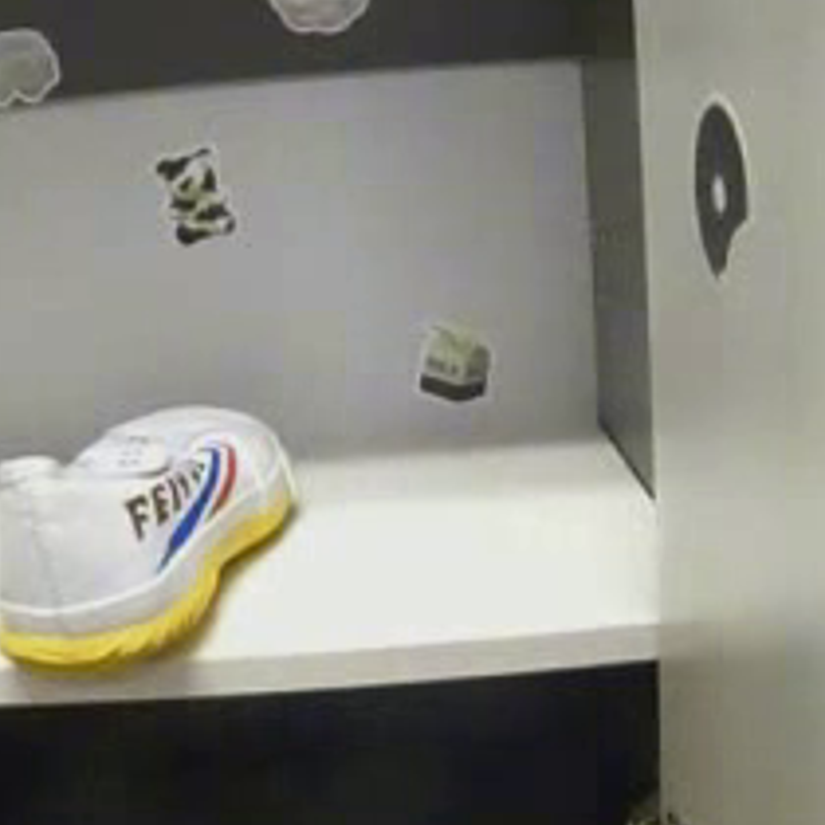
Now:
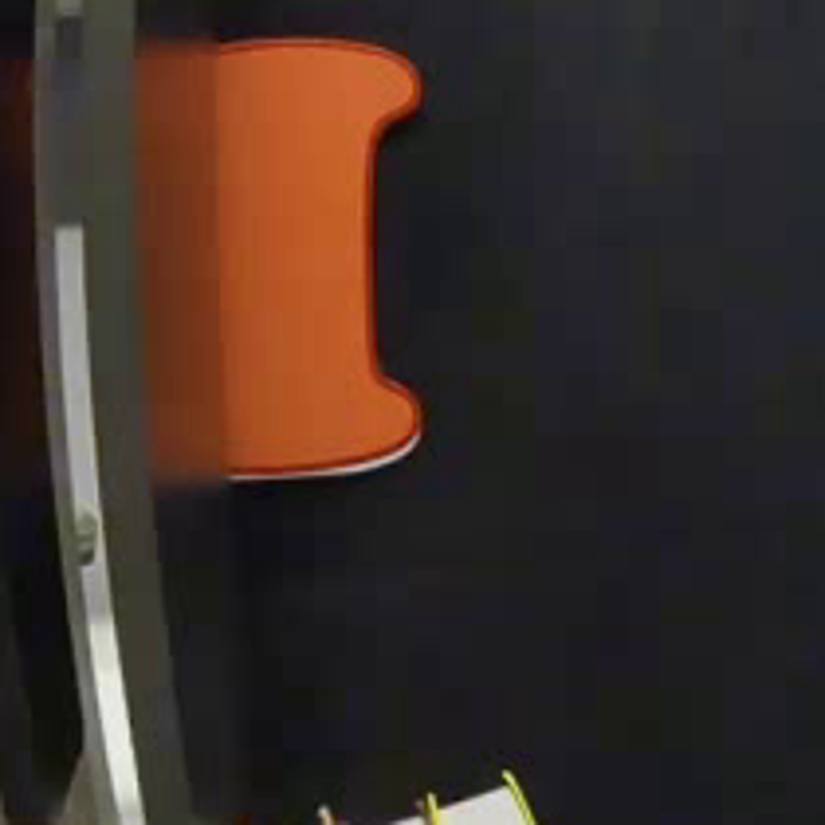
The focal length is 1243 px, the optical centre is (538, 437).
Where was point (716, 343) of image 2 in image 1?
out of view
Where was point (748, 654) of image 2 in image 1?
out of view
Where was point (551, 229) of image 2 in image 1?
out of view
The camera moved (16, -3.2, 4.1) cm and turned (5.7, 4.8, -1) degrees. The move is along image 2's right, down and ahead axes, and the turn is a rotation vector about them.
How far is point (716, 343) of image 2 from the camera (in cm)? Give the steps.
In image 1: out of view, so can't triangulate
Depth by eye ≈ 86.5 cm
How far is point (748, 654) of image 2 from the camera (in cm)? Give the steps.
In image 1: out of view, so can't triangulate
Depth by eye ≈ 89.7 cm
